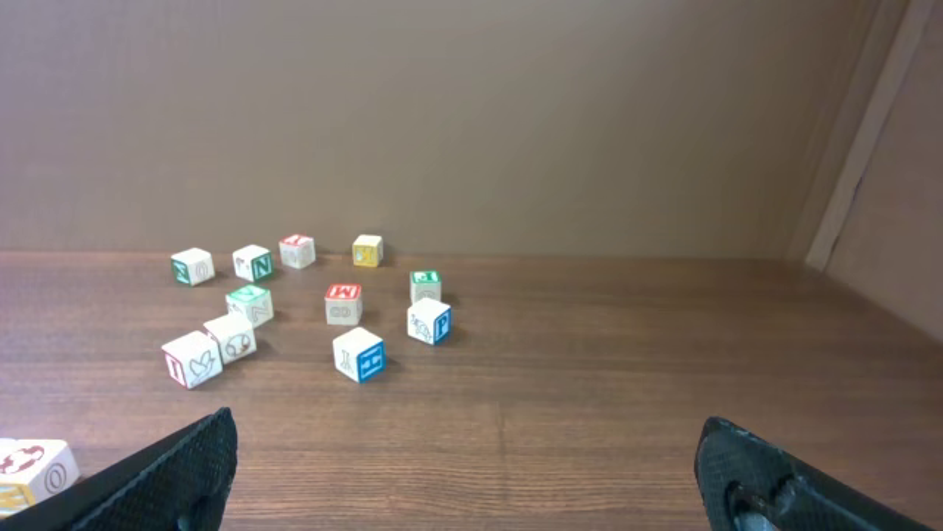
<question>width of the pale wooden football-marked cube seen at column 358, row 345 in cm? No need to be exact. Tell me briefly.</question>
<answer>Roughly 5 centimetres.</answer>
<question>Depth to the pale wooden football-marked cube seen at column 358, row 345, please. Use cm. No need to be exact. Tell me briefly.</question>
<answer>Close to 40 centimetres.</answer>
